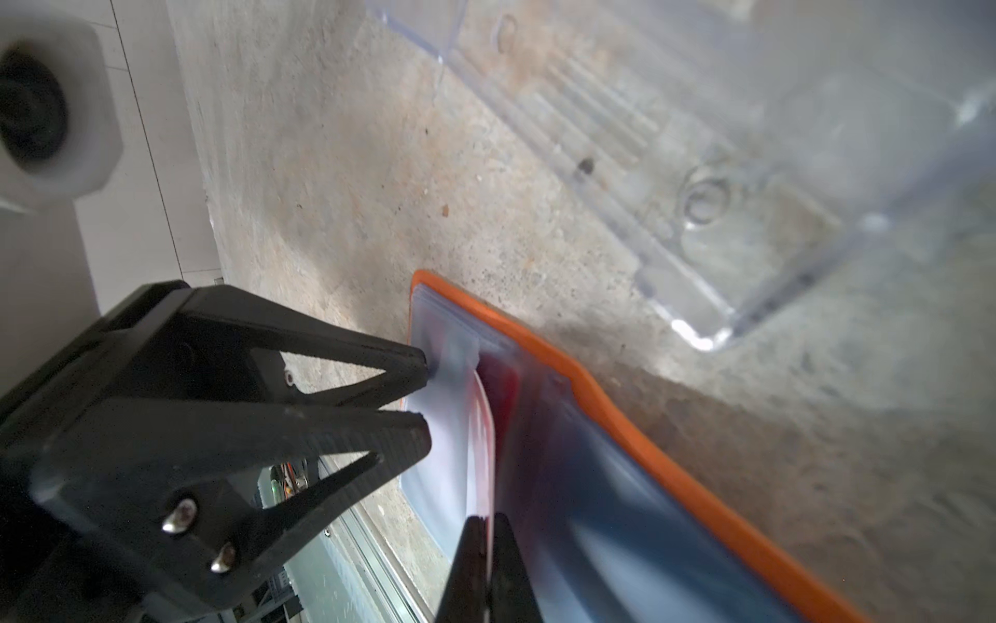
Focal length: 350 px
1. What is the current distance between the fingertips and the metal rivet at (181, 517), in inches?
Roughly 3.0 inches
